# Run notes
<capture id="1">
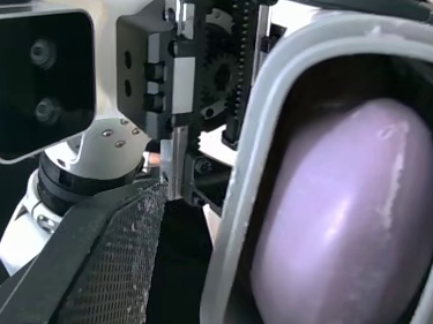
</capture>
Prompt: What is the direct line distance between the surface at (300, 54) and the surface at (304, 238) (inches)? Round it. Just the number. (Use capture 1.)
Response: 1

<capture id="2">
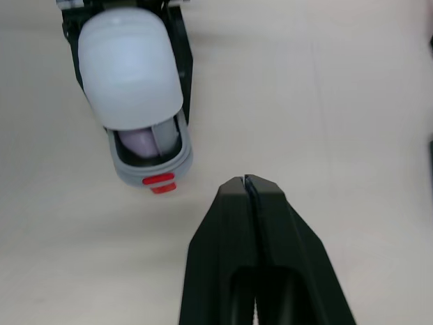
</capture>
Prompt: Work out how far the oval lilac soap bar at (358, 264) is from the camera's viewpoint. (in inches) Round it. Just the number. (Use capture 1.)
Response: 2

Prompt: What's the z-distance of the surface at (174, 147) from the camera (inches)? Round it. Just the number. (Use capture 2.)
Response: 6

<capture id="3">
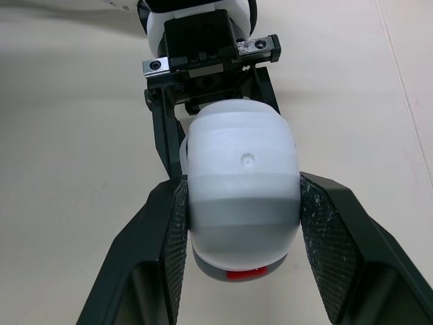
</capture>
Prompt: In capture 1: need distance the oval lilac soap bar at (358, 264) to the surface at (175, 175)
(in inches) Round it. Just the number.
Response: 5

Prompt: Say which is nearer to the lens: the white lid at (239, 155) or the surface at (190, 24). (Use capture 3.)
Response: white lid at (239, 155)

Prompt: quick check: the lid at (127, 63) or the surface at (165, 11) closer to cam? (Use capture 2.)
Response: lid at (127, 63)

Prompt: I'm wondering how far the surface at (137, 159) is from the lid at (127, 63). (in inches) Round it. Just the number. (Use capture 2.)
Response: 2

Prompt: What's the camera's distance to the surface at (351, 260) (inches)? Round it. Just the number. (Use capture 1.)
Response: 2

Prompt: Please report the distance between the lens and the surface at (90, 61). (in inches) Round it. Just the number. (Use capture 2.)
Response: 5

